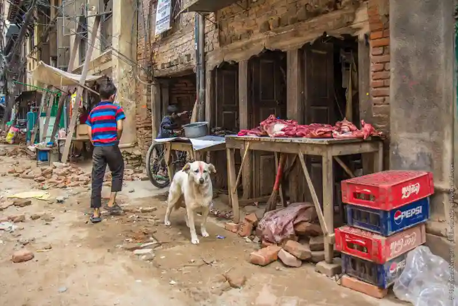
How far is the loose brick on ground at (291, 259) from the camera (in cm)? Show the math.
Edge pixels: (278, 253), (299, 266)
Physical size ≈ 28.4 cm
Size in pixels = √((299 − 278)² + (266 − 253)²) = 25 px
Focal length ≈ 370 px
Distance = focal length × physical size ÷ size in pixels = 370 × 28.4 ÷ 25 = 420.3 cm
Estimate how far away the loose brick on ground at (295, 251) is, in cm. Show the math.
Edge pixels: (284, 244), (311, 256)
Physical size ≈ 33.8 cm
Size in pixels = √((311 − 284)² + (256 − 244)²) = 30 px
Distance = focal length × physical size ÷ size in pixels = 370 × 33.8 ÷ 30 = 416.9 cm
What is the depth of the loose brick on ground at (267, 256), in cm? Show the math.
Edge pixels: (249, 261), (281, 248)
Physical size ≈ 39.0 cm
Size in pixels = √((281 − 249)² + (261 − 248)²) = 35 px
Distance = focal length × physical size ÷ size in pixels = 370 × 39.0 ÷ 35 = 412.3 cm
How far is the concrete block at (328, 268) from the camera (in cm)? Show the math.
Edge pixels: (315, 270), (341, 263)
Physical size ≈ 28.1 cm
Size in pixels = √((341 − 315)² + (270 − 263)²) = 27 px
Distance = focal length × physical size ÷ size in pixels = 370 × 28.1 ÷ 27 = 385.1 cm
